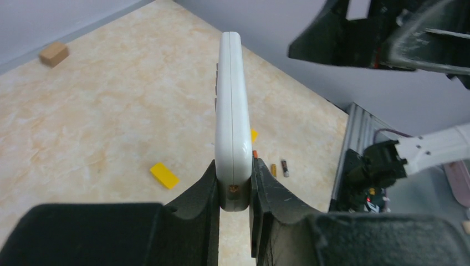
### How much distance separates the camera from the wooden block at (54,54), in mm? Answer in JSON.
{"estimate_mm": 479}

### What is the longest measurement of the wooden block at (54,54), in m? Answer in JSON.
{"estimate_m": 0.057}

